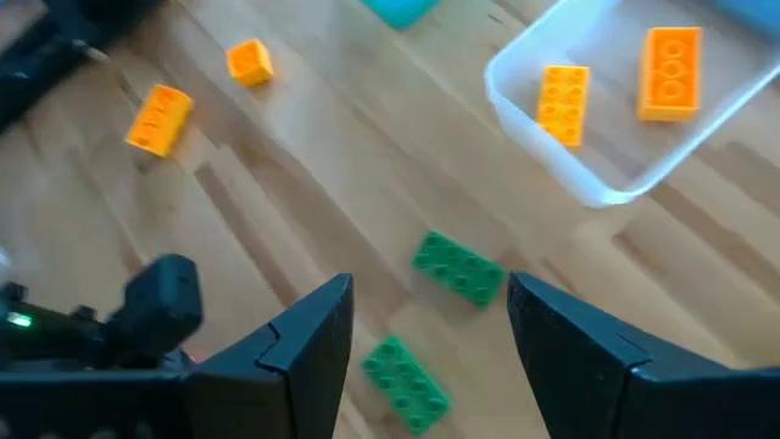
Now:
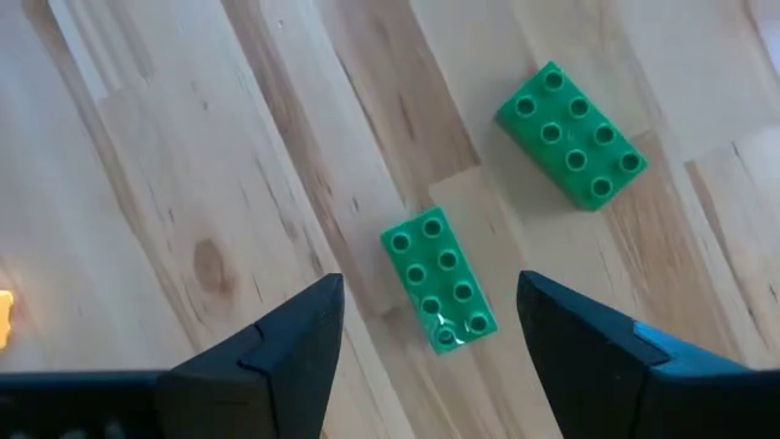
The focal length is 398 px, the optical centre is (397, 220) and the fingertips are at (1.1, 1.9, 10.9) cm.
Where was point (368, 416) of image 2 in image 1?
out of view
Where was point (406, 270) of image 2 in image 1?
[380, 382]
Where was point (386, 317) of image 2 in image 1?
[383, 422]
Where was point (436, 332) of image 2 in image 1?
[409, 419]
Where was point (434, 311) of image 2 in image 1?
[404, 406]
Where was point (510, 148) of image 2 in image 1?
[428, 281]
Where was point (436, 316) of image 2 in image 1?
[406, 409]
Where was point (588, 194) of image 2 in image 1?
[476, 300]
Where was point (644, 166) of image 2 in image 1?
[502, 274]
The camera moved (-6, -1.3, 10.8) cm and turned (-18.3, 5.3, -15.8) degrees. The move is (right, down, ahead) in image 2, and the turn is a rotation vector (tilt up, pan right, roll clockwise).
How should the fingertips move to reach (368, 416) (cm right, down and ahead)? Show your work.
In image 1: out of view, so can't triangulate
Depth by eye ≈ 20.9 cm
Right of the camera = (x − centre x) × depth / focal length = (368 − 397) × 20.9 / 398 = -1.5 cm
Down from the camera = (y − centre y) × depth / focal length = (416 − 220) × 20.9 / 398 = 10.3 cm
Offset = (right, down, depth) − fingertips = (-1.5, 10.3, 20.9) − (1.1, 1.9, 10.9) = (-2.6, 8.4, 10.0) cm
Is that point where the fingertips would close? no
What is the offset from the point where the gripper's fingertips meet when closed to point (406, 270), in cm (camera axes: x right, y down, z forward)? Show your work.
In image 1: (380, 382)
Lens distortion: small
Without the rotation = (380, 382) rotated by (18.3, -5.3, 15.8) degrees = (321, 234)
Shift in x = 321 − 406 = -85 px
Pixels from centre = 321 − 397 = -76 px
Depth = (focal length × move right − pixels from centre × move ahead) / shift = (398 × (-6) − (-76) × 10.8) / (-85) = (-2388 − (-820.8)) / (-85) = -1567.2 / (-85) = 18.4 cm
Right of the camera = (x − centre x) × depth / focal length = (406 − 397) × 18.4 / 398 = 0.4 cm
Down from the camera = (y − centre y) × depth / focal length = (270 − 220) × 18.4 / 398 = 2.3 cm
Offset = (right, down, depth) − fingertips = (0.4, 2.3, 18.4) − (1.1, 1.9, 10.9) = (-0.7, 0.4, 7.5) cm
Is that point where the fingertips would close? no
